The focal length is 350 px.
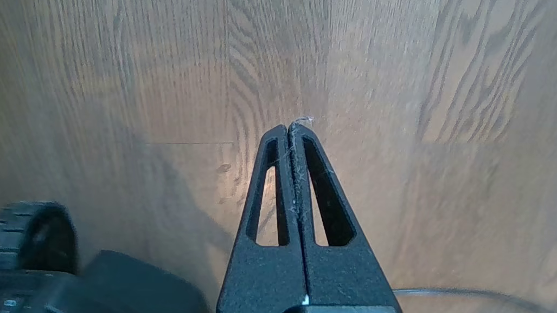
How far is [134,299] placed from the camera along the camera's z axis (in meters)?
0.48

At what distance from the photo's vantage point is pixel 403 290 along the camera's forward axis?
0.56 metres

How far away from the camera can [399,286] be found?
1.832 feet

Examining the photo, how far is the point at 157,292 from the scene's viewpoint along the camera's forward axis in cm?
51.1

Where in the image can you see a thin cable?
(453, 292)

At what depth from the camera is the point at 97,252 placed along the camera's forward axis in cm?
53.7
